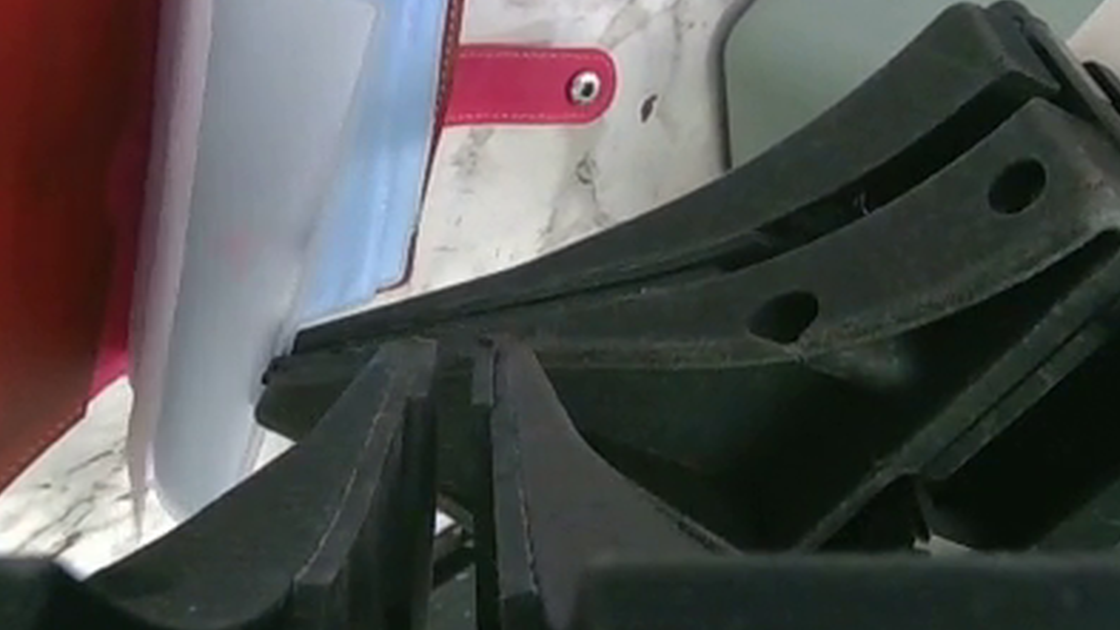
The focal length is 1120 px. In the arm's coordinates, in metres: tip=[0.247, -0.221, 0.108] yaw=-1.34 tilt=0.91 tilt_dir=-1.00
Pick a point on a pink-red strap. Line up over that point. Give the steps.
Pink-red strap: pixel (503, 84)
Where the gripper would land: (252, 252)
Gap right in the image ~ 0.119 m
Gap up in the image ~ -0.035 m, after correcting for the viewing angle (in raw pixels, the point is above the landing spot)
Image right, in the arm's axes = (cos(yaw), sin(yaw)) = (cos(-1.34), sin(-1.34)) = (0.229, -0.973)
Image up, in the arm's axes = (-sin(yaw), cos(yaw)) = (0.973, 0.229)
Move = gap right * image right + gap up * image up = 0.119 * (0.229, -0.973) + (-0.035) * (0.973, 0.229) = (-0.007, -0.124) m
Target = tip + move = (0.247, -0.221) + (-0.007, -0.124) = (0.240, -0.345) m
Distance to move = sqrt((-0.007)**2 + (-0.124)**2) = 0.124 m
Lined up before the move (within 0.02 m)? 0.124 >= 0.02, so no
